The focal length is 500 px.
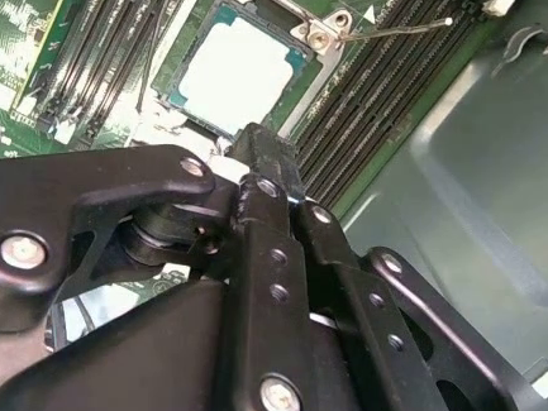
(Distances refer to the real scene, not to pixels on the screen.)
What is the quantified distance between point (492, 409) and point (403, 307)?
2.6 cm

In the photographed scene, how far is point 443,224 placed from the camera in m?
0.211

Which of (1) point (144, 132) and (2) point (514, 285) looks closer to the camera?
(2) point (514, 285)

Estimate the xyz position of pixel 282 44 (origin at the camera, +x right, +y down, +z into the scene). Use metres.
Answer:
(0.004, -0.074, 0.228)

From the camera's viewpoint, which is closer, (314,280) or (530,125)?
(314,280)

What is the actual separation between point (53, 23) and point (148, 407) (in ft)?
0.594

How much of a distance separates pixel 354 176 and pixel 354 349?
0.188m

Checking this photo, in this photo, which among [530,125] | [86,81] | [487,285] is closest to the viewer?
[487,285]

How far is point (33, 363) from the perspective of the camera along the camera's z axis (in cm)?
6.3

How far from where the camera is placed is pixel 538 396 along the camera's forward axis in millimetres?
101

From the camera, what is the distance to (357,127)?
255 millimetres

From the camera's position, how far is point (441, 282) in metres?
0.196

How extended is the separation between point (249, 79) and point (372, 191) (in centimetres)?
8.9

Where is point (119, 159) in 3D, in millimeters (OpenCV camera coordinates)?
(-32, -9, 100)

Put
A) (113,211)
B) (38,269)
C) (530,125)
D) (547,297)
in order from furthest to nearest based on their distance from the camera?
(530,125) > (547,297) > (113,211) > (38,269)

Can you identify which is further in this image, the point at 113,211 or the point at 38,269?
the point at 113,211

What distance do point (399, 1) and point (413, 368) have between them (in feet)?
0.628

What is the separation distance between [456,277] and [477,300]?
16 millimetres

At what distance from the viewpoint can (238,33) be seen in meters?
0.223

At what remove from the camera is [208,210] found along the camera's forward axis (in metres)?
0.112

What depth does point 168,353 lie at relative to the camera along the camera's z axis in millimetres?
69

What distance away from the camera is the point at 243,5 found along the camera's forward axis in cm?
22.1

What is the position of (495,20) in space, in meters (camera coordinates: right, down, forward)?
(0.101, -0.085, 0.234)
